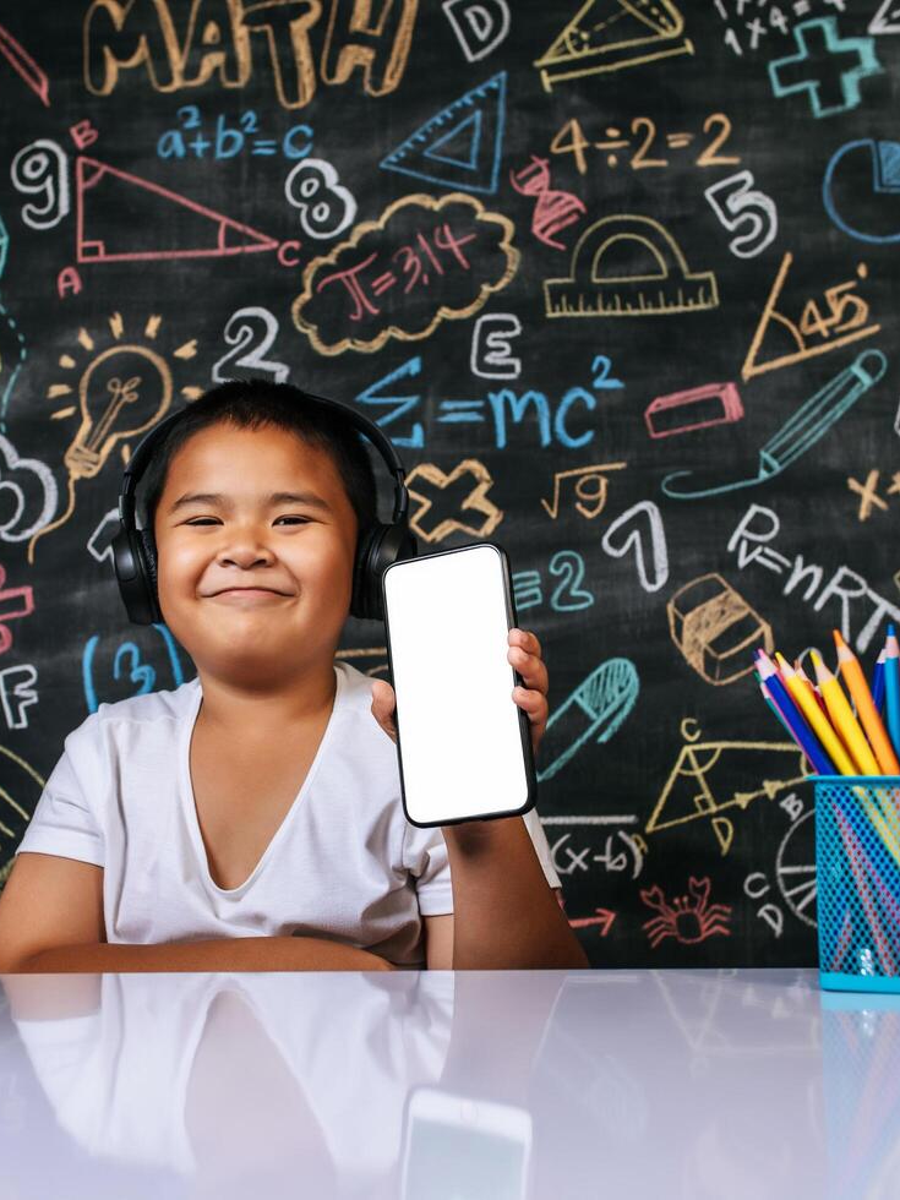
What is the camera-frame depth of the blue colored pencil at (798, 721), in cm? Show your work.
Opposite edges: (758, 653), (831, 776)
Physical size parallel to the image plane ~ 8.3 cm
Size in the image = sqrt((831 - 758)**2 + (776 - 653)**2) = 143 px
Focal length ~ 1280 px
Distance = focal length * physical size / size in the image = 1280 * 8.3 / 143 = 74.3 cm
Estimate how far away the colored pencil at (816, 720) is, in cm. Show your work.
Opposite edges: (780, 656), (855, 776)
Physical size parallel to the image plane ~ 8.0 cm
Size in the image = sqrt((855 - 780)**2 + (776 - 656)**2) = 142 px
Distance = focal length * physical size / size in the image = 1280 * 8.0 / 142 = 72.1 cm
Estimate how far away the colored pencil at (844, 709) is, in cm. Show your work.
Opposite edges: (811, 651), (873, 776)
Physical size parallel to the image plane ~ 7.8 cm
Size in the image = sqrt((873 - 811)**2 + (776 - 651)**2) = 140 px
Distance = focal length * physical size / size in the image = 1280 * 7.8 / 140 = 71.3 cm
